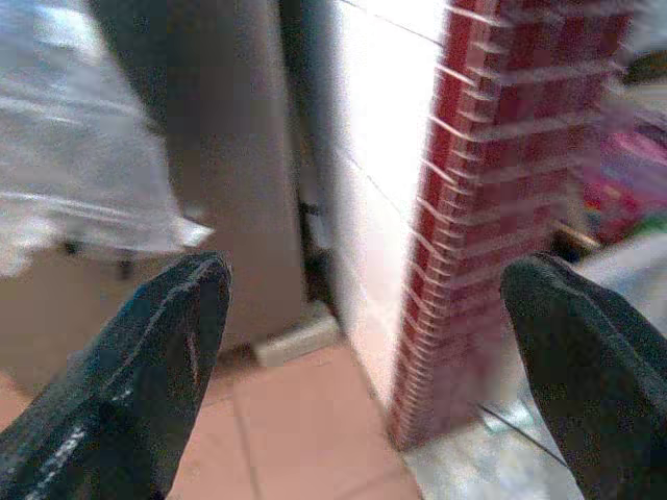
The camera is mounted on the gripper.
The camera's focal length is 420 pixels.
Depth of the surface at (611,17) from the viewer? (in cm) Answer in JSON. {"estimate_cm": 34}
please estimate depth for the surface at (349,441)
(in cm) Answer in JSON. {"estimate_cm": 81}
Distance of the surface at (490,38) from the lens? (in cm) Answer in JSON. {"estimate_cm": 31}
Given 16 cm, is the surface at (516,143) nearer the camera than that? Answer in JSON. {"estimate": false}
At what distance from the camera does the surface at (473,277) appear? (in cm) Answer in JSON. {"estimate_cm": 49}
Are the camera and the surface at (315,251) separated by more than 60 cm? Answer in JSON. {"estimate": true}
